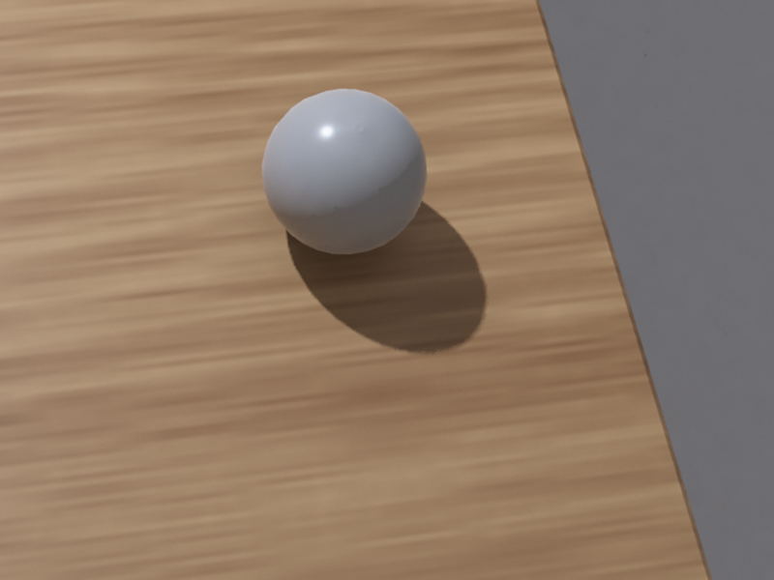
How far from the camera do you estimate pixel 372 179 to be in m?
0.828

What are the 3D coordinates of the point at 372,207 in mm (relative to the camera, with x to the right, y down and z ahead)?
(-4, -21, 830)

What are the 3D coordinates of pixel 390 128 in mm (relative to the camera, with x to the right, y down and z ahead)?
(1, -41, 833)

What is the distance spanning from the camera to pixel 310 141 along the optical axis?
0.829 meters

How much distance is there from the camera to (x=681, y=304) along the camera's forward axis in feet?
5.430

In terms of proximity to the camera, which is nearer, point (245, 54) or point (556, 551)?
point (556, 551)

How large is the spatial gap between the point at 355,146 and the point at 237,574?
112mm

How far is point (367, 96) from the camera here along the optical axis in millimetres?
840

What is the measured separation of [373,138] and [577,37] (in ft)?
2.974

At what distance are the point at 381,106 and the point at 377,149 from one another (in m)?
0.014

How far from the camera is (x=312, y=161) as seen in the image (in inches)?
32.58

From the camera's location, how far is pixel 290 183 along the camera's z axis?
831mm

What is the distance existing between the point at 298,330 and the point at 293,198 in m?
0.037

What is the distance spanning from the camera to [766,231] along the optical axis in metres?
1.686

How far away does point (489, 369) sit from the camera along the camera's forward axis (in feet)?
2.794

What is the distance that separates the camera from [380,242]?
2.761 feet

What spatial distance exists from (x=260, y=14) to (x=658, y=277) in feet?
2.589

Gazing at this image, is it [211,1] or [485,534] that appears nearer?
[485,534]

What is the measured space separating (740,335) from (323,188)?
84.9 centimetres

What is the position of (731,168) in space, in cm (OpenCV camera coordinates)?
(17.9, -6.3, 170.2)

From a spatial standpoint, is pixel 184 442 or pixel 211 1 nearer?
pixel 184 442
